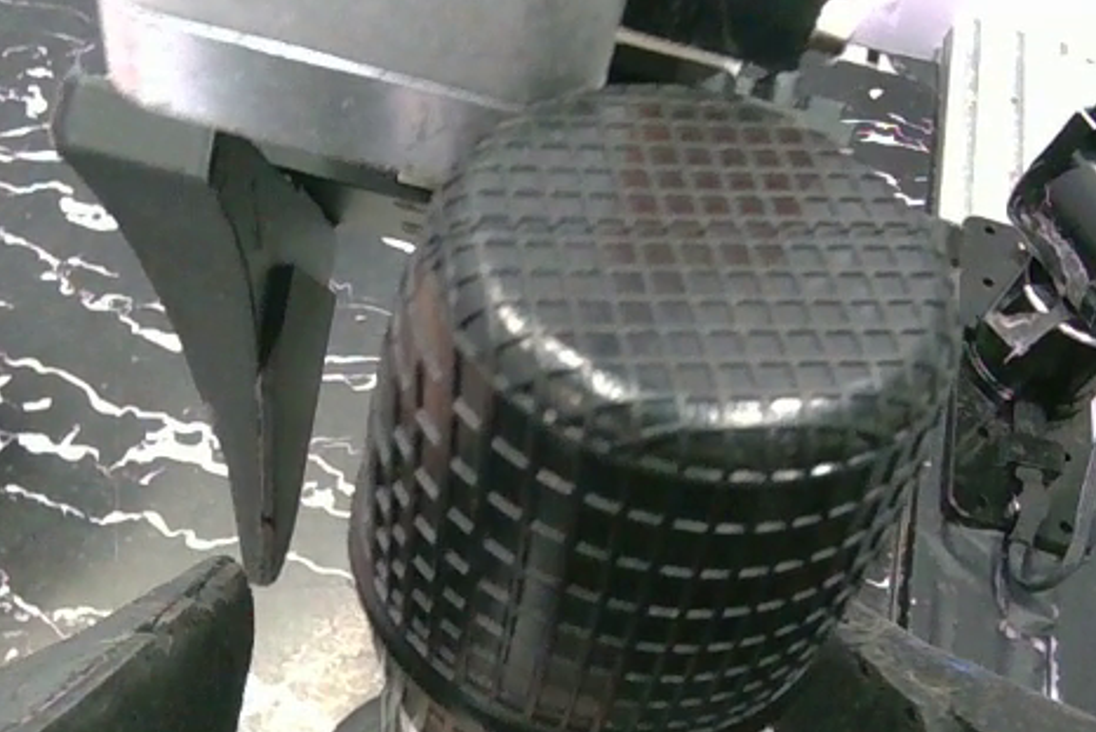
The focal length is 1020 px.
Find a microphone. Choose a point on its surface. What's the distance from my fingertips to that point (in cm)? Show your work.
Where the fingertips would meet: pixel (501, 578), depth: about 14.9 cm
Microphone: pixel (671, 342), depth: about 6.2 cm
Ahead = object depth - fingertip depth = 6.2 - 14.9 = -8.7 cm
Right of the fingertips: about 1.2 cm
Down from the fingertips: about -2.5 cm
Total distance = sqrt(ahead^2 + right^2 + down^2) = sqrt((-8.7)^2 + 1.2^2 + (-2.5)^2) = 9.1 cm
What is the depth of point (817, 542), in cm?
6.5
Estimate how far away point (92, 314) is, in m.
0.468
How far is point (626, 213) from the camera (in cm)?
6.9
